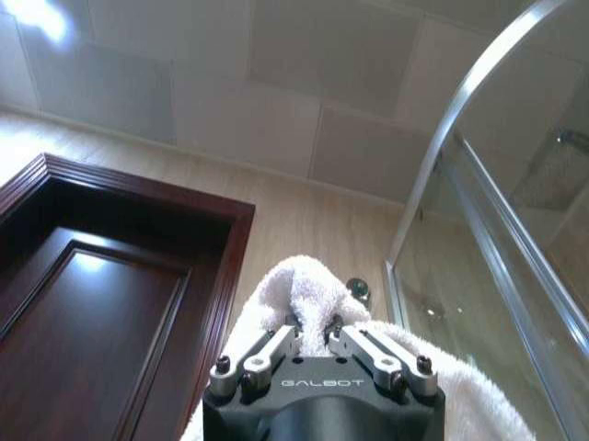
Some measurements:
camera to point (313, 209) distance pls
1.30 m

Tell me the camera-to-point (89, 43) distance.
1.20 m

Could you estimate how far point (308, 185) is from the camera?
1.39 m

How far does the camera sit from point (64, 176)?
1.11 m

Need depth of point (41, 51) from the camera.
1.23 m

